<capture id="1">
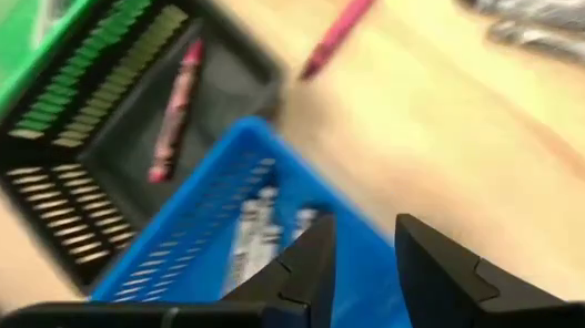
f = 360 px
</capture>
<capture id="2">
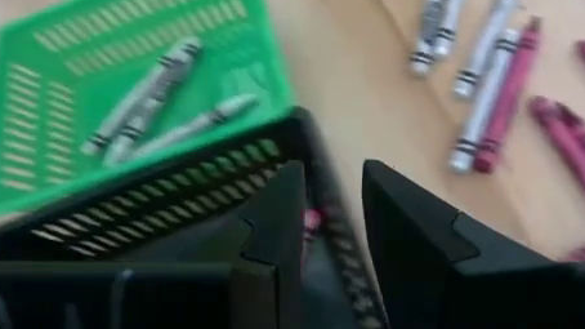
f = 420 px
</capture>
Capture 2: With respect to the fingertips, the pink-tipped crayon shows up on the right side of the frame.
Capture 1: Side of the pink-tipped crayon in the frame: left.
